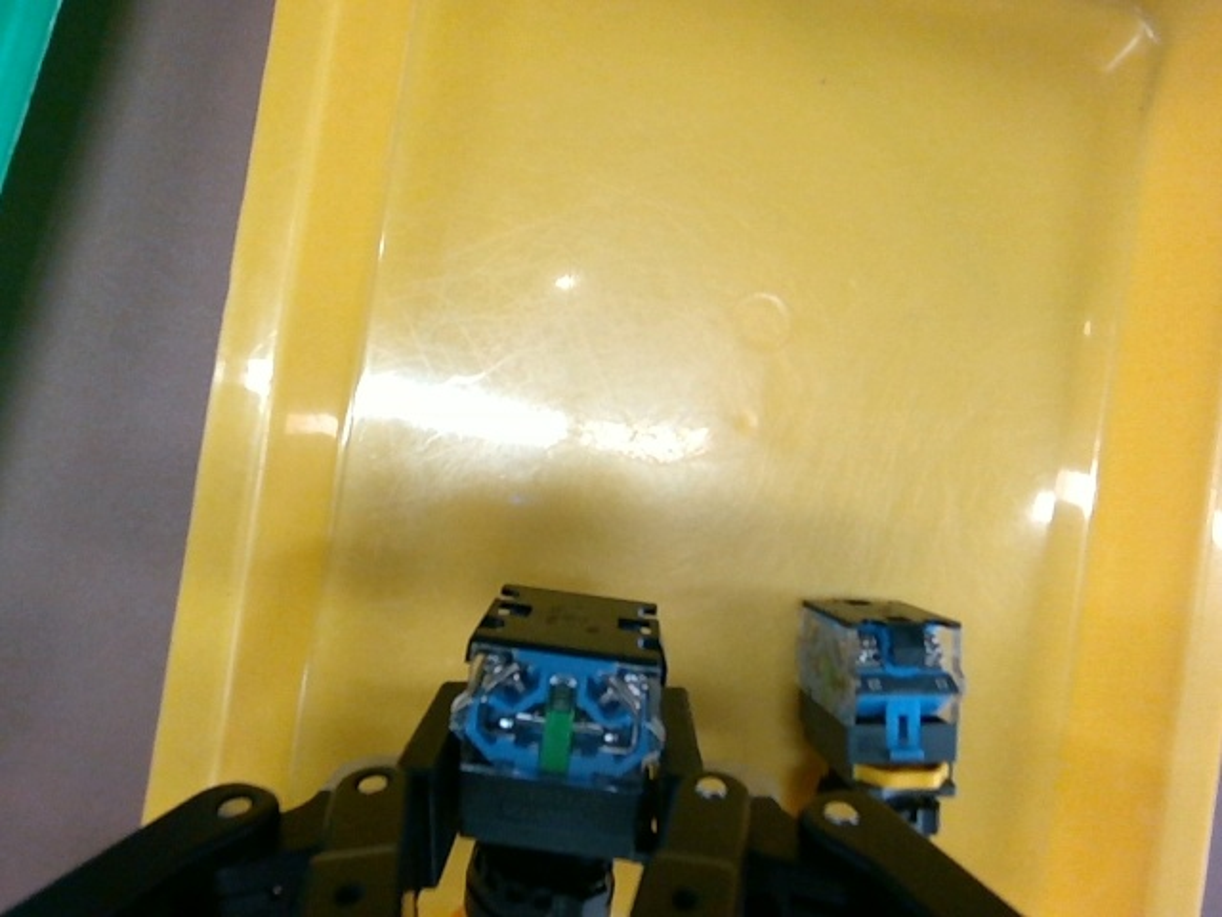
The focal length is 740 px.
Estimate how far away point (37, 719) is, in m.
0.188
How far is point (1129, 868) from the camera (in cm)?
20.0
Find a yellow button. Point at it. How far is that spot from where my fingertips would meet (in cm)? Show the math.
Where the fingertips would meet: pixel (567, 730), depth ≈ 16.4 cm
Yellow button: pixel (902, 778), depth ≈ 17.7 cm
Ahead = object depth - fingertip depth = 17.7 - 16.4 = 1.3 cm
Right of the fingertips ≈ 8.0 cm
Down from the fingertips ≈ 1.7 cm
Total distance = √(ahead² + right² + down²) = √(1.3² + 8.0² + 1.7²) = 8.3 cm
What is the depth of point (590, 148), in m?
0.205
